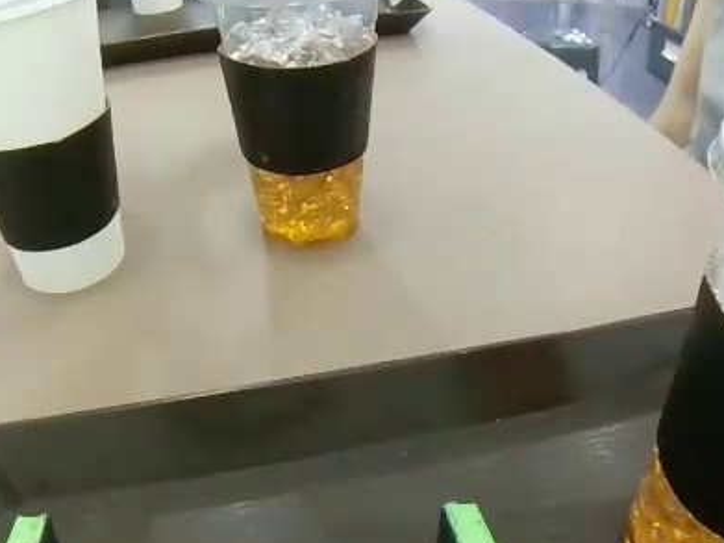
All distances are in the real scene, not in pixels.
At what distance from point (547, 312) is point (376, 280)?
8.7cm

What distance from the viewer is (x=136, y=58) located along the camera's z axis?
0.615 meters

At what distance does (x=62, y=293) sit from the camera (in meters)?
0.329

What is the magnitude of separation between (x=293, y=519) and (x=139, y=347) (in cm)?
12.1

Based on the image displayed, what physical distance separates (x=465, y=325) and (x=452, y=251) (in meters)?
0.061

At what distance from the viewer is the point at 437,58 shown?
0.625 meters

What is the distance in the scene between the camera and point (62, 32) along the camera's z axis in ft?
0.841

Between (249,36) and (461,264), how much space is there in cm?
16.0

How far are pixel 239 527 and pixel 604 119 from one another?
44.5 centimetres

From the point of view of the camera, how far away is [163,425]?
230 millimetres

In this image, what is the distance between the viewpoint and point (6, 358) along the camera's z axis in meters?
0.289

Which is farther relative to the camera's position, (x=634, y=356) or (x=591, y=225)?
(x=591, y=225)

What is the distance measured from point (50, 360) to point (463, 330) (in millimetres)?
196

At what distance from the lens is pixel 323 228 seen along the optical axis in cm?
35.9

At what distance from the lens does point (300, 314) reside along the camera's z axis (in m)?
0.320

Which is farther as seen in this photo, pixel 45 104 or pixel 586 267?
pixel 586 267

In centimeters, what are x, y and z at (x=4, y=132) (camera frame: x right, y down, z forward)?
(-15.9, -6.5, 26.7)

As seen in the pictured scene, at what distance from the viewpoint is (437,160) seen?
1.475 ft

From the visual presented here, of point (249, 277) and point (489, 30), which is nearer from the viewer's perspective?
point (249, 277)

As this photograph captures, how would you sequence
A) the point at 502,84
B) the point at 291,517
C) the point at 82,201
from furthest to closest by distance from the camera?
the point at 502,84
the point at 82,201
the point at 291,517

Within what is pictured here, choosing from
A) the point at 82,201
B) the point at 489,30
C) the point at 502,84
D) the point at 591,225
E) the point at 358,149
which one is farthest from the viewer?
the point at 489,30

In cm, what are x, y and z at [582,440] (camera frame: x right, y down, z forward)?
(9.0, 6.7, 25.4)

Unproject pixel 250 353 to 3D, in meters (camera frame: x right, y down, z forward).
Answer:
(-0.050, 0.036, 0.297)
